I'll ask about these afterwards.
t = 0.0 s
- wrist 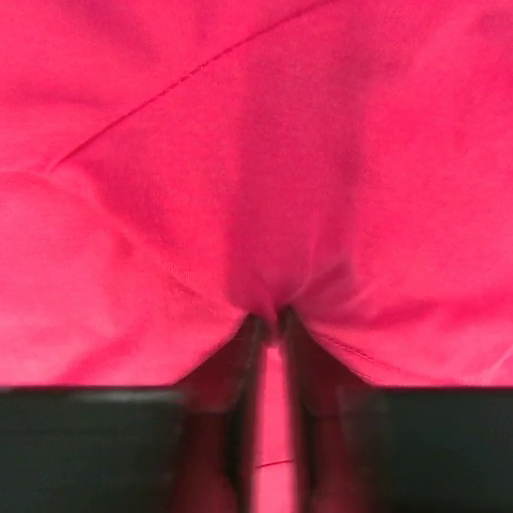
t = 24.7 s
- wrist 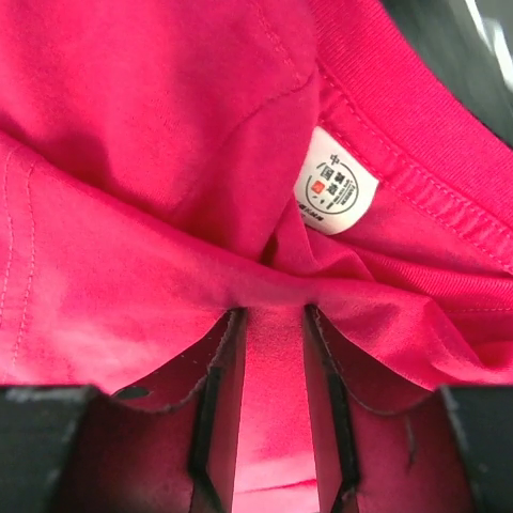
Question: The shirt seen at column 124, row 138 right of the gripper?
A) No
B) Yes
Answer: A

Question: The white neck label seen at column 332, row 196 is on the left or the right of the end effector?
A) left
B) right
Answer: B

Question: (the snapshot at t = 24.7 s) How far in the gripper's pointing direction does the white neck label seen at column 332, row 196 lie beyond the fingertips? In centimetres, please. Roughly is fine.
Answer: 1 cm

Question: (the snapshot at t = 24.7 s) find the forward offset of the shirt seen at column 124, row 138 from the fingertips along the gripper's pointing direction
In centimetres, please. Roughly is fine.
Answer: 2 cm

